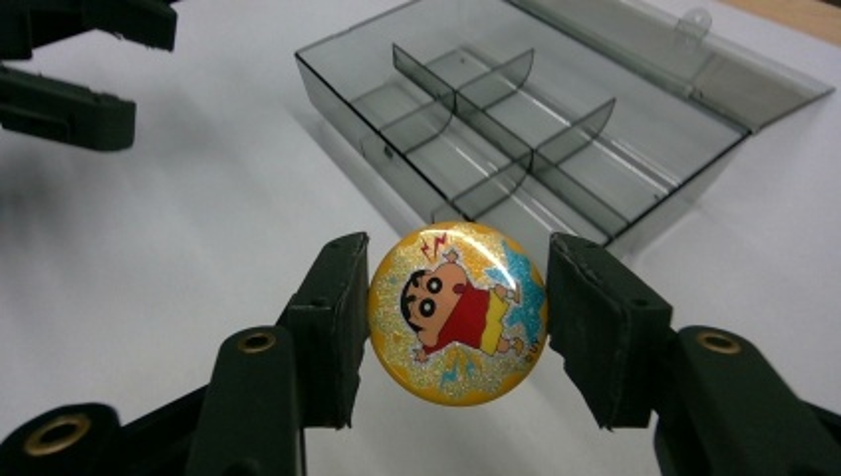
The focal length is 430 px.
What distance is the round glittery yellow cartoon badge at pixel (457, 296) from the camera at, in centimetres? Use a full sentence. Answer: The distance between the lens and the round glittery yellow cartoon badge at pixel (457, 296) is 8.7 centimetres.
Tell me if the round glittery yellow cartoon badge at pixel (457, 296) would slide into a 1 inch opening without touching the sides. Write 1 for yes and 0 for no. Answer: 0
